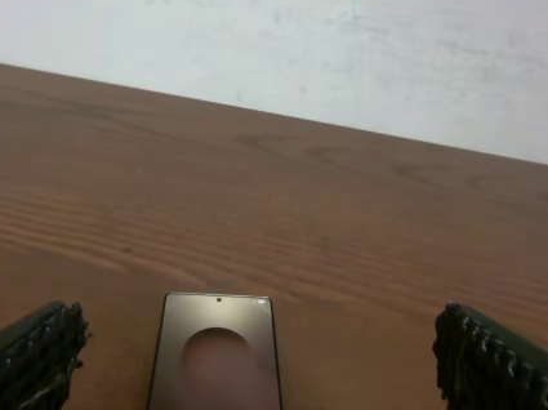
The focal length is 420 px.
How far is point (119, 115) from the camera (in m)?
0.532
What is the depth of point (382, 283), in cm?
35.1
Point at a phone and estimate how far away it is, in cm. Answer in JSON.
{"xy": [215, 356], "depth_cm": 27.0}
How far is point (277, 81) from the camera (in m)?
0.594
